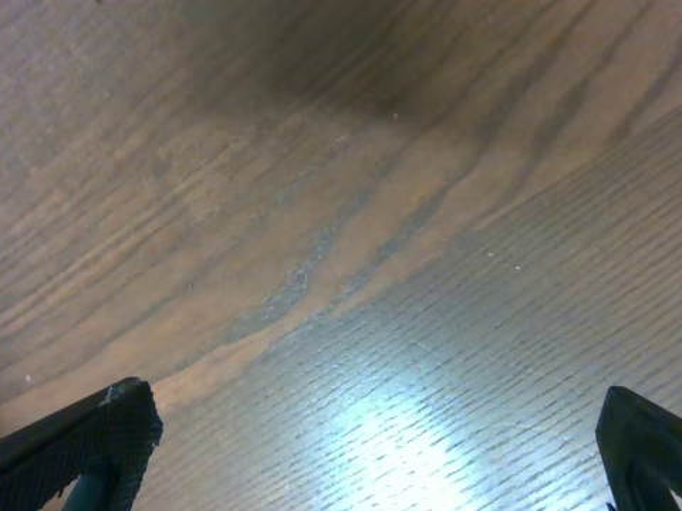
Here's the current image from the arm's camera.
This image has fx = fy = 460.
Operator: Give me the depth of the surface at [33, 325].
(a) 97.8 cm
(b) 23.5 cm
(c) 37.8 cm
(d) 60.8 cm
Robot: (b) 23.5 cm
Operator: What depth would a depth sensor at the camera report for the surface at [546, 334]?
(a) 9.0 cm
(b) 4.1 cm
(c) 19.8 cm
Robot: (c) 19.8 cm
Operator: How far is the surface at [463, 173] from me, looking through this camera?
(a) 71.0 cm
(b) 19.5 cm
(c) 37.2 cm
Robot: (b) 19.5 cm
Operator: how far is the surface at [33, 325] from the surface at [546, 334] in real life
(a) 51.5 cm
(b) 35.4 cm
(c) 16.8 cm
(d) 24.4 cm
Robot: (d) 24.4 cm
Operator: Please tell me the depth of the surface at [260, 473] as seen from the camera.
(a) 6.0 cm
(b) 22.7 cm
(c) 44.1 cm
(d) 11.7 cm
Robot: (b) 22.7 cm
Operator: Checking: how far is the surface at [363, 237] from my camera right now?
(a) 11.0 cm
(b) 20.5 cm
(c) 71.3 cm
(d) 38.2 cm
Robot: (b) 20.5 cm
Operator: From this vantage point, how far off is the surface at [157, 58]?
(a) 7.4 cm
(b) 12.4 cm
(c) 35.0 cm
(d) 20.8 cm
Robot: (d) 20.8 cm
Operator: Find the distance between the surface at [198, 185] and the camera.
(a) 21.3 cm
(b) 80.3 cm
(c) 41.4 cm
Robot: (a) 21.3 cm
